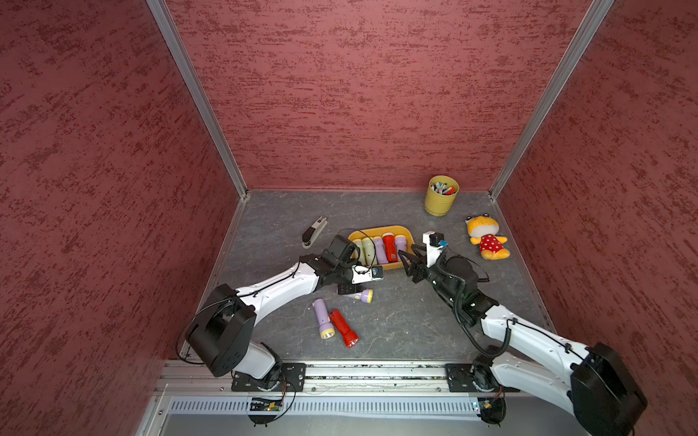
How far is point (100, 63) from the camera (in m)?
0.575
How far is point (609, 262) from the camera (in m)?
0.703
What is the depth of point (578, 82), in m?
0.809
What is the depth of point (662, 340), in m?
0.581
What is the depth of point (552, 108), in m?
0.916
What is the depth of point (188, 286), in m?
0.875
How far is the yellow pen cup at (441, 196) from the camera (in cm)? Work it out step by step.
Edges: (436, 217), (446, 175)
True size ≈ 17.6 cm
Size in the image = √((446 − 436)² + (217 − 175)²) = 43 px
Focal length ≈ 260 px
Depth = focal length × true size / size in the image = 260 × 17.6 / 43 = 106.4 cm
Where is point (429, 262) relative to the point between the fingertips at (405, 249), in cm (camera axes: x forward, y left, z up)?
-7.8, -5.3, -2.6
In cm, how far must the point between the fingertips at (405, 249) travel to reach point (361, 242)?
23.7
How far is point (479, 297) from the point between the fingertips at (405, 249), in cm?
24.2
